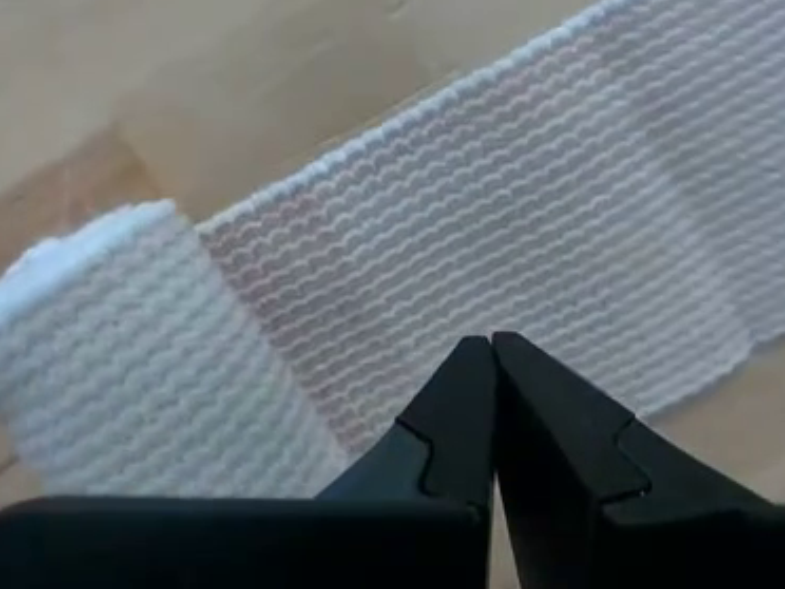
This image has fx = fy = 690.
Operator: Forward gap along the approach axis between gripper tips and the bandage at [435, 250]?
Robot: About 0.9 inches.
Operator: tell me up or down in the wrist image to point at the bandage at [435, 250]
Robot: The gripper should go up.
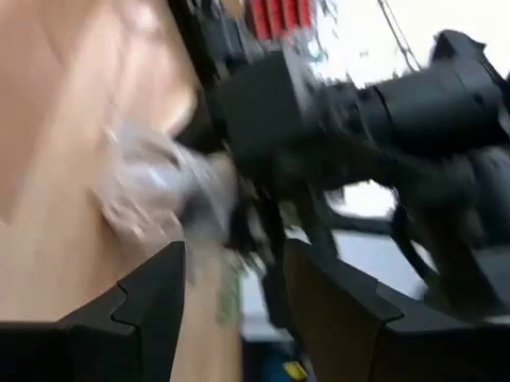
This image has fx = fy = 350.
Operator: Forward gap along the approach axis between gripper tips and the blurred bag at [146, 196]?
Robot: About 3.5 inches.
